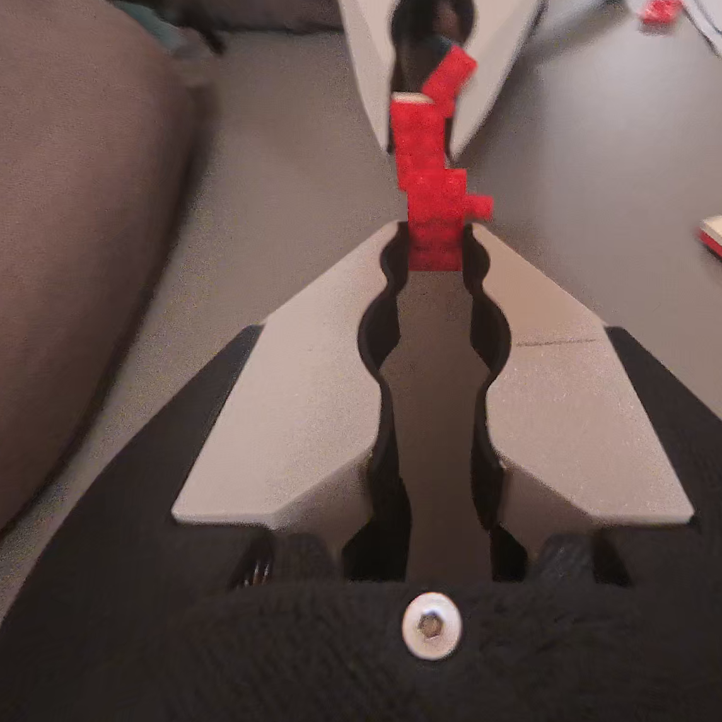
The point at (621, 658) closer than the point at (285, 17)?
Answer: yes
The point at (282, 582) closer than the point at (158, 168)?
Answer: yes
The point at (579, 294) closer than the point at (113, 250)?
Answer: yes
Please tell me the depth of the point at (547, 225) as seen from the camera.
Answer: ~188mm
Kindly provide the distance between the point at (579, 294) and the point at (621, 658).
Answer: ~143mm
